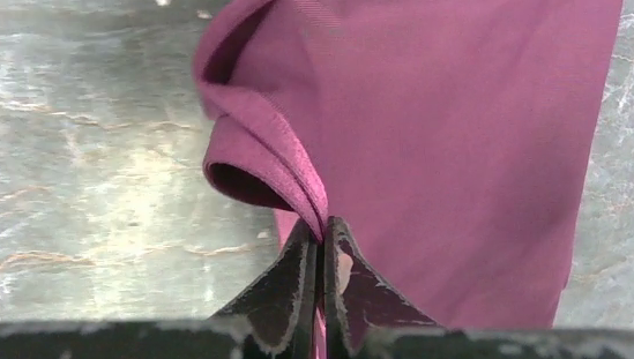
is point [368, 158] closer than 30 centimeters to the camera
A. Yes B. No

A

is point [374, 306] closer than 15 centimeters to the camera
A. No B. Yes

B

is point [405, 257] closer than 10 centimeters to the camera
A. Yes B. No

B

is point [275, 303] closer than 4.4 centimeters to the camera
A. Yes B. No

B

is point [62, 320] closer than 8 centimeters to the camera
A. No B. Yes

A

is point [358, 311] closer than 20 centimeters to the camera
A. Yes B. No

A

